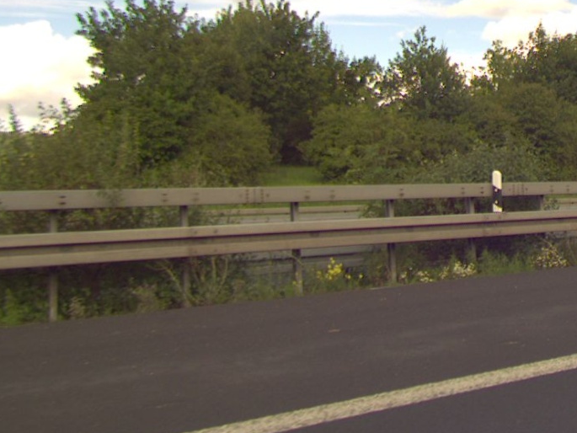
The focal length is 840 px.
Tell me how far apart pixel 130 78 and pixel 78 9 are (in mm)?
4194

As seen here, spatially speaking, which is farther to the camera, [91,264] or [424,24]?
[424,24]

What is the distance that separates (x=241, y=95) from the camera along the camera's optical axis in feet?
136

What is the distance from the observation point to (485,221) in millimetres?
11110

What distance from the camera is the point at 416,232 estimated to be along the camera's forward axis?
10.5 m

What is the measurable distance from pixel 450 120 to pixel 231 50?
10764 mm

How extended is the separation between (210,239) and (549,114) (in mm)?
31930

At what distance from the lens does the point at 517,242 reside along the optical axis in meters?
11.8

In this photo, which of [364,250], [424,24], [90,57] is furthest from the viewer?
[424,24]

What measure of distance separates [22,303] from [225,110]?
83.0 feet

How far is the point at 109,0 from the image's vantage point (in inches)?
1383

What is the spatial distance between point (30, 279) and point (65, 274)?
561mm

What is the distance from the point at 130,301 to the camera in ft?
32.2

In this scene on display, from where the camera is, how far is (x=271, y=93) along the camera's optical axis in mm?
44033

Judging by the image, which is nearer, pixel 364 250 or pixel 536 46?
pixel 364 250

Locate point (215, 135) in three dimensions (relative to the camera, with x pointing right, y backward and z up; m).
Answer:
(-2.70, -33.67, 3.06)

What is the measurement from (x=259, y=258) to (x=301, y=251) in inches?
88.1

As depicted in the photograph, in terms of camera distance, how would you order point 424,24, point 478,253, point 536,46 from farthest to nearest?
point 536,46 > point 424,24 > point 478,253

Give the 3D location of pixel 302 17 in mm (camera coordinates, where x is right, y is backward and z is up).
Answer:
(793, -45325, 10276)

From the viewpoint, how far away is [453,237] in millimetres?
12323

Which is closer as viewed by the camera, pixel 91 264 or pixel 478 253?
pixel 91 264

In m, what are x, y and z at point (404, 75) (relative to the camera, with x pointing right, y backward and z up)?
(5.39, -39.01, 6.35)

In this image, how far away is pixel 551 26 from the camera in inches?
1783
